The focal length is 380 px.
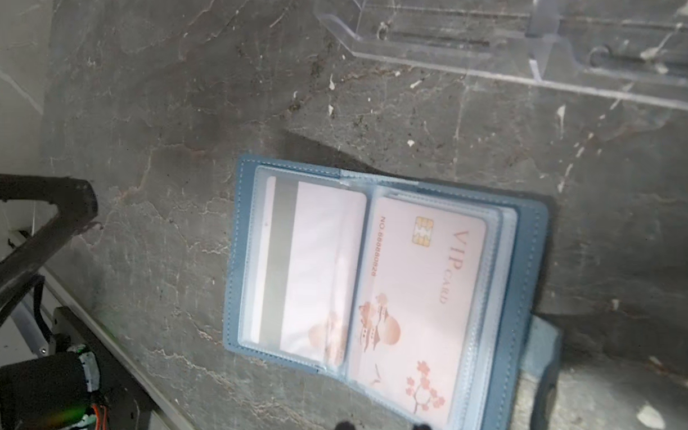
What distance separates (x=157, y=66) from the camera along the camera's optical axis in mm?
332

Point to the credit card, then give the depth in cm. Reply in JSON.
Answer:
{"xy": [422, 295], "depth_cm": 16.5}

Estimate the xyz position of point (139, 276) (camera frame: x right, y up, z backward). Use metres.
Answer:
(-0.175, -0.050, -0.348)

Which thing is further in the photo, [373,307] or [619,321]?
[373,307]

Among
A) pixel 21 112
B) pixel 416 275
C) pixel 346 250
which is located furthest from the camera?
pixel 21 112

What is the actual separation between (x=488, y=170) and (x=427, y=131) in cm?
3.5

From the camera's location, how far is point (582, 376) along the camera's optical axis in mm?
132

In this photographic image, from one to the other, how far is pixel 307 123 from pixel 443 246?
0.359ft

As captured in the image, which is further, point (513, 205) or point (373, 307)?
point (373, 307)

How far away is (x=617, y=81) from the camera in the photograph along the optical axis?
127 millimetres

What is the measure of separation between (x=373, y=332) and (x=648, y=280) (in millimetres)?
114

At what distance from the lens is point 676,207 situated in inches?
4.54

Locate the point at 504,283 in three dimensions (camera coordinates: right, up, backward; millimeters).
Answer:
(63, -26, -143)

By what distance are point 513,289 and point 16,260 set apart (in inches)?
8.34

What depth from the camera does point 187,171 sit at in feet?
0.991

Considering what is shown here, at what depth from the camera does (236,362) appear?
26.2 cm

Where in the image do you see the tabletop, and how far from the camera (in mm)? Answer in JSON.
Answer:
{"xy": [160, 62], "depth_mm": 330}

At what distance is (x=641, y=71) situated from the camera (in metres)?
0.122

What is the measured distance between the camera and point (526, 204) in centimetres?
14.5
